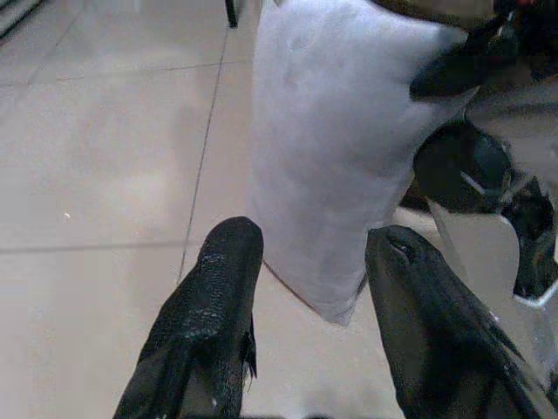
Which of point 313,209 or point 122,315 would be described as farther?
point 122,315

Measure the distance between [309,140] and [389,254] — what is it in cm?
29.6

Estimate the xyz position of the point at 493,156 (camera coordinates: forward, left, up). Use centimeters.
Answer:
(28.5, -16.8, 4.1)

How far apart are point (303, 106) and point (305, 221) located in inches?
5.97

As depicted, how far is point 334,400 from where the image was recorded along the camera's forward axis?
48.5cm

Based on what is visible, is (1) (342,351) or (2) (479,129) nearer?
(2) (479,129)

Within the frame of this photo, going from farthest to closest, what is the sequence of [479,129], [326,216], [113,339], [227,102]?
1. [227,102]
2. [113,339]
3. [326,216]
4. [479,129]

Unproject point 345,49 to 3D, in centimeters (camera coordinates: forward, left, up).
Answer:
(30.8, -5.4, 13.7)

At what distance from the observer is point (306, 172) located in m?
0.404

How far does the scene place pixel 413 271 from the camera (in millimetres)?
74

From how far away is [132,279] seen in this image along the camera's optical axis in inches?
24.56

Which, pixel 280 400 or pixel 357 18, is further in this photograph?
pixel 280 400

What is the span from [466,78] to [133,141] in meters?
0.736

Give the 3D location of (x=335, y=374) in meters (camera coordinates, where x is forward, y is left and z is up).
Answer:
(0.504, -0.073, -0.235)

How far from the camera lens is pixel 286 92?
0.371m

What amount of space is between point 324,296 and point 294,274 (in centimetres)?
5.6

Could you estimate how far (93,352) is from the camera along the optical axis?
1.817 feet

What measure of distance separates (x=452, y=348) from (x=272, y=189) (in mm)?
411

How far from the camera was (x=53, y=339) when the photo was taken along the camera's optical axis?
22.52 inches

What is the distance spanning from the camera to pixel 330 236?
447 millimetres

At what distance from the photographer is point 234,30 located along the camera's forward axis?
1.043 meters

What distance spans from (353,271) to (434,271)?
0.427 metres

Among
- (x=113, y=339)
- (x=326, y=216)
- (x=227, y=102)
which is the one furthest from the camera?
(x=227, y=102)
